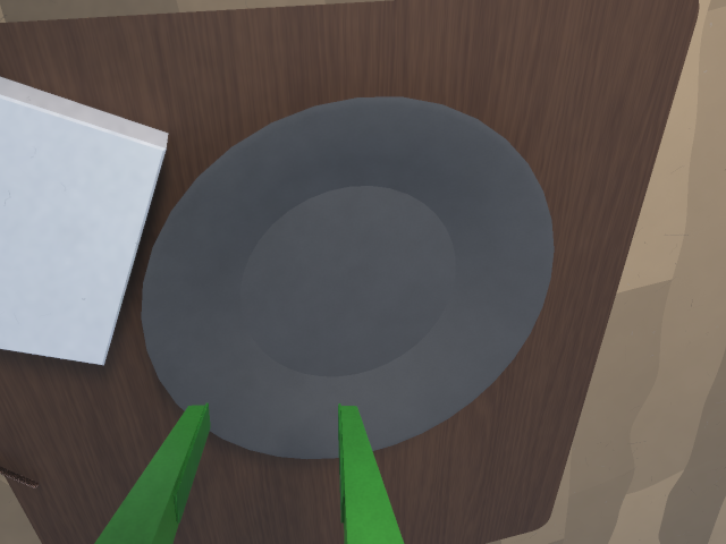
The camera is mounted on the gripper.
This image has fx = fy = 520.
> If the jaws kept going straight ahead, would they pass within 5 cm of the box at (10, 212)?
no
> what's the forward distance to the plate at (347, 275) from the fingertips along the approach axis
7.3 cm from the fingertips.
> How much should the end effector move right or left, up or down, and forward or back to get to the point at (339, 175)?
That's 2.2 cm right, 6.6 cm up and 6.2 cm forward.
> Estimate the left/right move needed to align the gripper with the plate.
It's 2.6 cm right.
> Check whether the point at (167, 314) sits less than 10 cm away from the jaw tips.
yes
